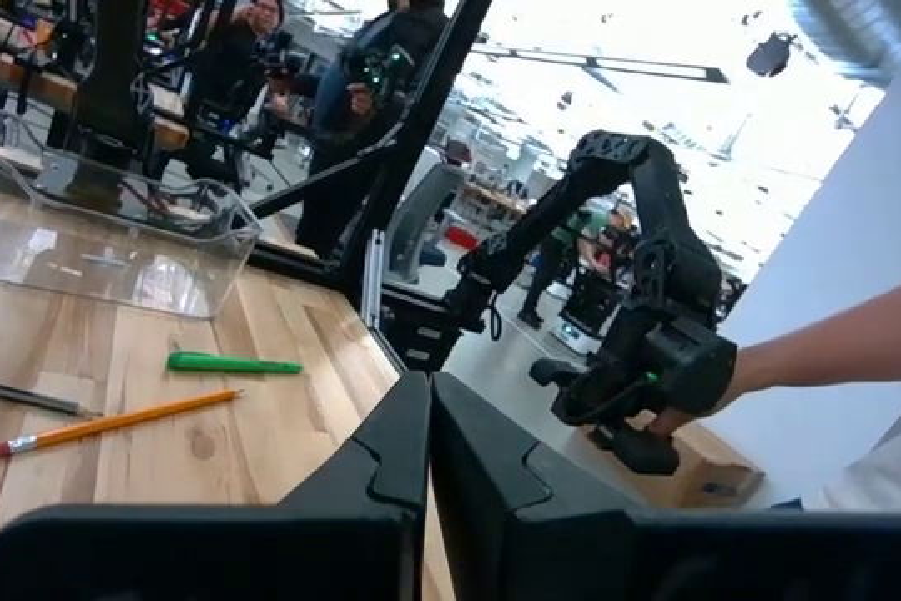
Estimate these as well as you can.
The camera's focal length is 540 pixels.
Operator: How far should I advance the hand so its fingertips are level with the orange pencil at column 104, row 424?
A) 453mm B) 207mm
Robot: B
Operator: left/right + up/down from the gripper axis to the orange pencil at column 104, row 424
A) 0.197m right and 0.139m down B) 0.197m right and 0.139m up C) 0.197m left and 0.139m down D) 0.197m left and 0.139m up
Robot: C
